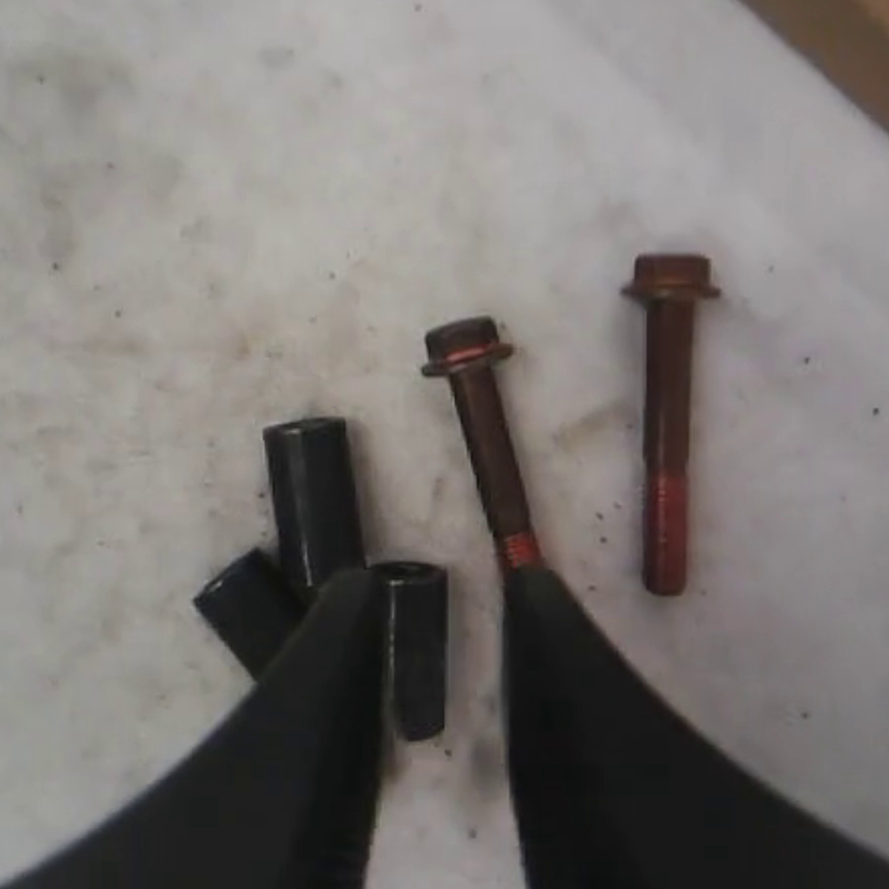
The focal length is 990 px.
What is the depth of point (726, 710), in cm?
22.0
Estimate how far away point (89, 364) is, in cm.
22.0
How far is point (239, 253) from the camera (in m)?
0.22
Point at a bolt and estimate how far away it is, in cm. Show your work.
Pixel: (667, 285)
Opposite edges: (671, 255), (671, 595)
Apparent size = 595 − 255 = 340 px
Physical size ≈ 7.2 cm
Distance = focal length × physical size ÷ apparent size = 990 × 7.2 ÷ 340 = 21.0 cm
